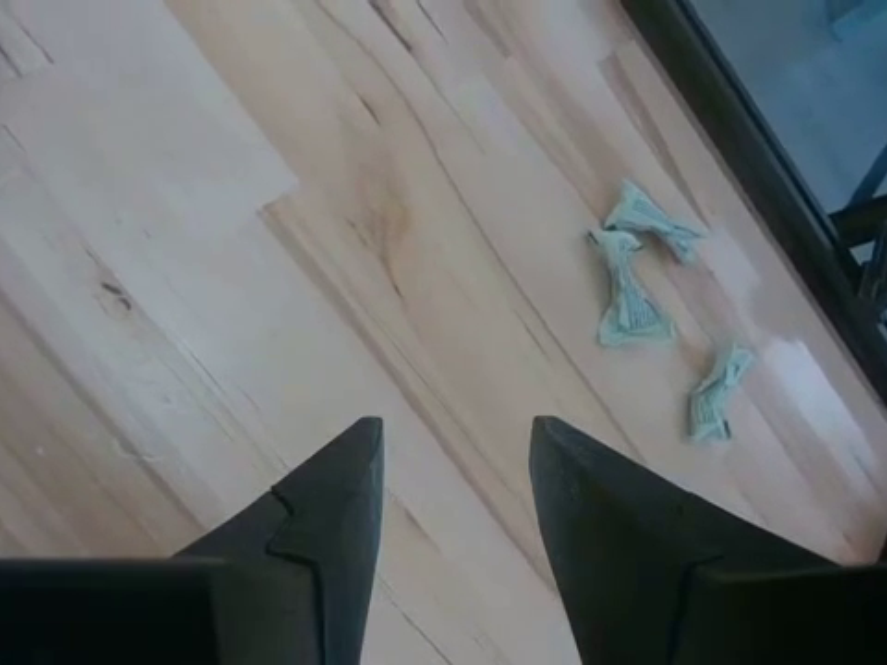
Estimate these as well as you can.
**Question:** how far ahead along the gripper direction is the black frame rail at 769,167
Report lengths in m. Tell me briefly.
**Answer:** About 0.240 m, forward only.

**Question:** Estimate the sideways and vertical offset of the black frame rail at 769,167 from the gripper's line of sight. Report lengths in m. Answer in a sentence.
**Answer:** The offset is 0.189 m right and 0.028 m up.

